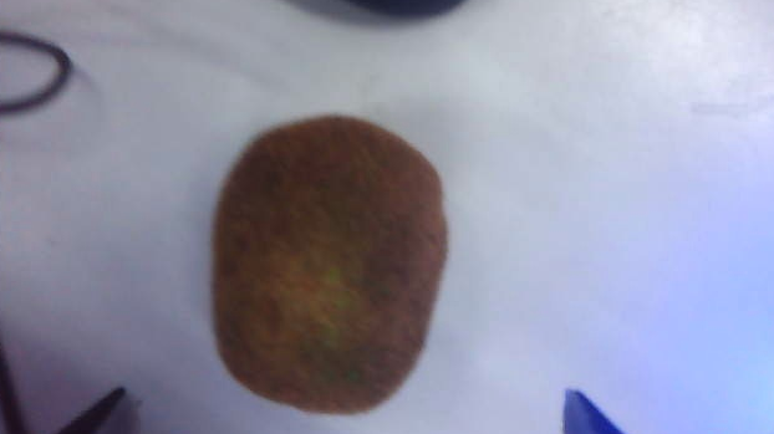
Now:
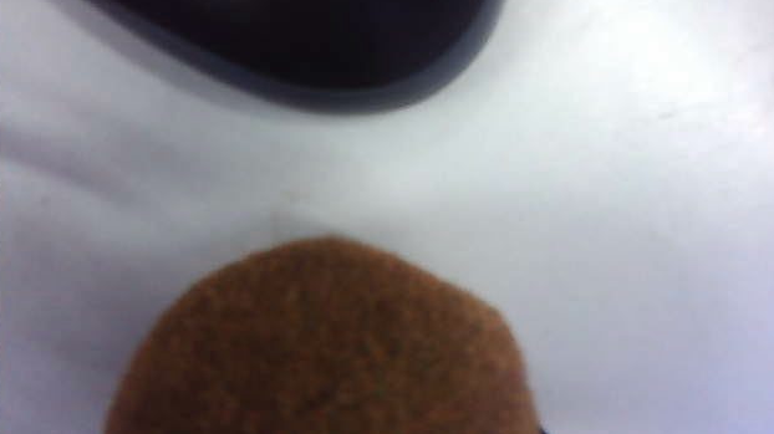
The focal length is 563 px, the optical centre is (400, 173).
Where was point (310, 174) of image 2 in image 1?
[383, 62]
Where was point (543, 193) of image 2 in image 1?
[529, 68]
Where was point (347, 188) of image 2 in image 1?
[407, 70]
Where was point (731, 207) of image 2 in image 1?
[650, 71]
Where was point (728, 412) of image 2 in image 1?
[655, 208]
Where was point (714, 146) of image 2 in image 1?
[638, 32]
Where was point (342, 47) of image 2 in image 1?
out of view
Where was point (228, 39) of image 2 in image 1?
out of view
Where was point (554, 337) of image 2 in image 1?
[539, 161]
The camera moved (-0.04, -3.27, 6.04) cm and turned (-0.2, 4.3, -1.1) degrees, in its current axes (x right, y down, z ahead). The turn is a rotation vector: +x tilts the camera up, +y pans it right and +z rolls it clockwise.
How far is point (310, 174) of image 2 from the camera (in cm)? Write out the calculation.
In image 1: (383, 62)
Lens distortion: small
Without the rotation = (383, 62) rotated by (0.2, -4.3, 1.1) degrees = (343, 59)
Shift in y = 59 - 174 = -115 px
Pixels from centre = 59 - 173 = -114 px
Depth = (focal length * move down - pixels from centre * move ahead) / shift = (563 * (-3.27) - (-114) * 6.04) / (-115) = (-1841.01 - (-688.56)) / (-115) = -1152.45 / (-115) = 10.0 cm
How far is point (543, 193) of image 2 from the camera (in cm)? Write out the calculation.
In image 1: (529, 68)
Lens distortion: small
Without the rotation = (529, 68) rotated by (0.2, -4.3, 1.1) degrees = (487, 70)
Shift in y = 70 - 193 = -123 px
Pixels from centre = 70 - 173 = -103 px
Depth = (focal length * move down - pixels from centre * move ahead) / shift = (563 * (-3.27) - (-103) * 6.04) / (-123) = (-1841.01 - (-622.12)) / (-123) = -1218.89 / (-123) = 9.9 cm
